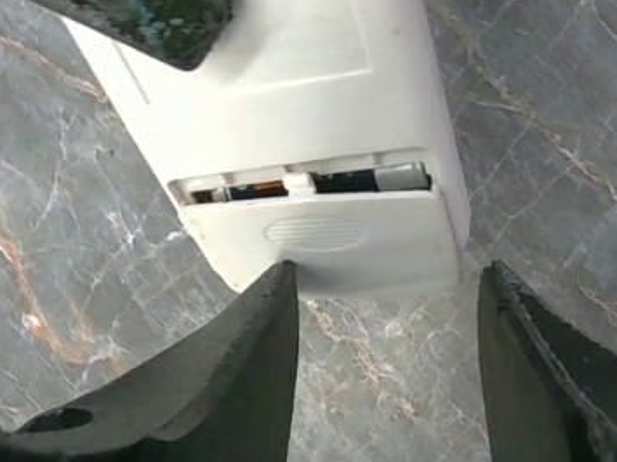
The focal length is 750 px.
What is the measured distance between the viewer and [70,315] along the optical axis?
0.837 feet

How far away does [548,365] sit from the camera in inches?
3.54

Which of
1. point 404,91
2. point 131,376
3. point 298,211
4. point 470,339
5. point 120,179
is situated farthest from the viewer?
point 120,179

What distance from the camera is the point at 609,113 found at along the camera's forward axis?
0.197 m

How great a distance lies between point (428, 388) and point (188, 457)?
16.6 cm

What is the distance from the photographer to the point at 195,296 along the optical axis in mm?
241

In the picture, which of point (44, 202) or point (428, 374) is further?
point (44, 202)

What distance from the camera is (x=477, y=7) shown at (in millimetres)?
202

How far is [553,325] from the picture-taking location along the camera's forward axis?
0.107 m

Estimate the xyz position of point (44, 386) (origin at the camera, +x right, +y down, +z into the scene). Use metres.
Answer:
(-0.086, 0.051, 0.263)

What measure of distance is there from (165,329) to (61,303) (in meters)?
0.037

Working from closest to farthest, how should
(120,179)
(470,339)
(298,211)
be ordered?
(298,211)
(470,339)
(120,179)

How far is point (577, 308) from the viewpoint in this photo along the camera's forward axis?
209mm

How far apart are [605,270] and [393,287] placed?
81 millimetres

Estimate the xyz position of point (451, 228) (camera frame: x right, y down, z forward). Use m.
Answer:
(0.027, -0.001, 0.141)

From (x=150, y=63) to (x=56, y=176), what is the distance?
13.9 cm

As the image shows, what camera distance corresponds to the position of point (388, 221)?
13.9cm

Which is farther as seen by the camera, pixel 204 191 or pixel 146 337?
pixel 146 337

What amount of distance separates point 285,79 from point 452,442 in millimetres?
147

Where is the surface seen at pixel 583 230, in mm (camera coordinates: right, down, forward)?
(77, 0, 204)

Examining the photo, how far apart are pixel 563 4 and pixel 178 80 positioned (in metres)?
0.122

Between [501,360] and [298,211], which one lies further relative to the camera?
[298,211]

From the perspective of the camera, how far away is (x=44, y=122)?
245mm
